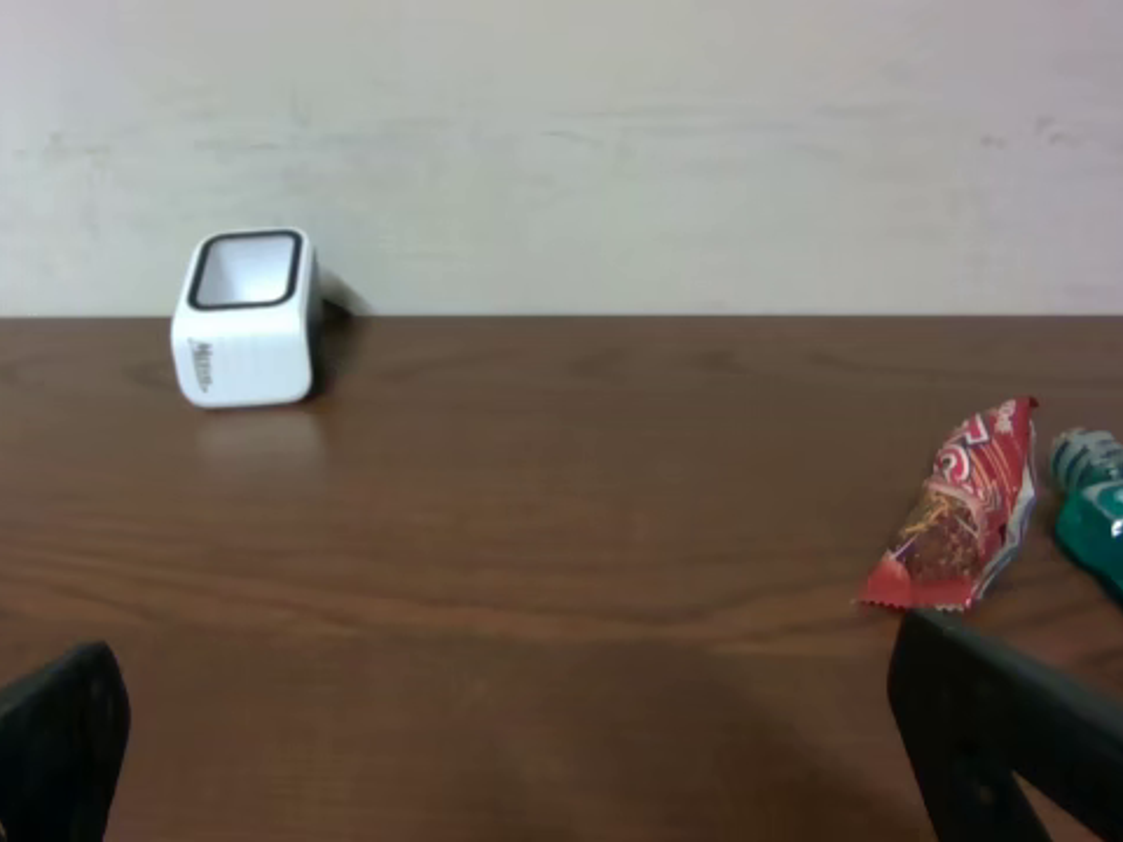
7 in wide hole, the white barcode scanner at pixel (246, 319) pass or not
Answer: Yes
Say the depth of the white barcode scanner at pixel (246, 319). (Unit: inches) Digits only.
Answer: 19.1
